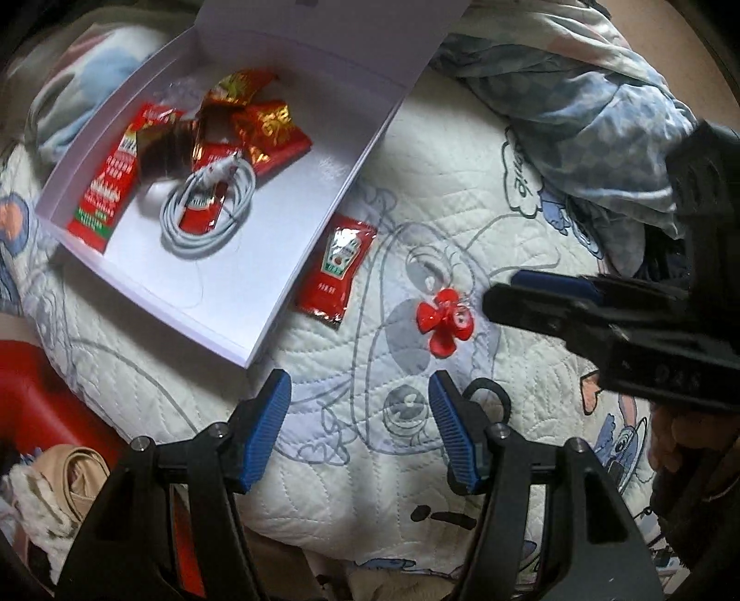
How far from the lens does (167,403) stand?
0.151m

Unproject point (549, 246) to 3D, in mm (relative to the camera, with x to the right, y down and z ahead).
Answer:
(211, -65, 273)

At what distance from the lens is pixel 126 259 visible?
0.519 ft

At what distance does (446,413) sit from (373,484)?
0.125m

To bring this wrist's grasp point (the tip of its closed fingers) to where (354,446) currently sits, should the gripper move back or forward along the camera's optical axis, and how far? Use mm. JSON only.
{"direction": "forward", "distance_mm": 51}

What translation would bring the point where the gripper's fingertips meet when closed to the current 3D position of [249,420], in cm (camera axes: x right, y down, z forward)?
(-4.0, 0.5, -4.4)

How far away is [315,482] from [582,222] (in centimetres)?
44.8

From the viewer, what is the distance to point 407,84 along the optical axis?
0.160 metres

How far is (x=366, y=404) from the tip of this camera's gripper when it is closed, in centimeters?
7.0

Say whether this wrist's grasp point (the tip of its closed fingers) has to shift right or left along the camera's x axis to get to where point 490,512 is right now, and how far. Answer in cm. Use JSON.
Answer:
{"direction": "right", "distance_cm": 2.9}

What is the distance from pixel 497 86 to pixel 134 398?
0.508m

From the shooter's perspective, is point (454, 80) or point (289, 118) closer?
point (289, 118)

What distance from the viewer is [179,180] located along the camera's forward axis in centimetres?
17.5

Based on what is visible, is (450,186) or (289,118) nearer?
(289,118)

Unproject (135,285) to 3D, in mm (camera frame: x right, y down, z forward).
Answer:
(-170, -13, 158)

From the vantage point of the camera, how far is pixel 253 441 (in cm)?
7.8

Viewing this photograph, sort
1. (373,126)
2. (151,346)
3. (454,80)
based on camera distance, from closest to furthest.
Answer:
(151,346), (373,126), (454,80)

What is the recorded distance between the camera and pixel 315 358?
0.188 meters

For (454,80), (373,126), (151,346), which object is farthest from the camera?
(454,80)

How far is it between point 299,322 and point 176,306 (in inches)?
3.56

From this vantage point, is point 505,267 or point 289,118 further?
point 505,267

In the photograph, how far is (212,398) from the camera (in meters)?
0.162

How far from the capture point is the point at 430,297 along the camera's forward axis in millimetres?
220

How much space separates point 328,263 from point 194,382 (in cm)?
12.8

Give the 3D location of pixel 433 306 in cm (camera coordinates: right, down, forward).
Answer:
(5.3, 0.3, 21.9)

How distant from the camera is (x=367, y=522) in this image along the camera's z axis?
172 mm

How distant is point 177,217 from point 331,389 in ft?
0.562
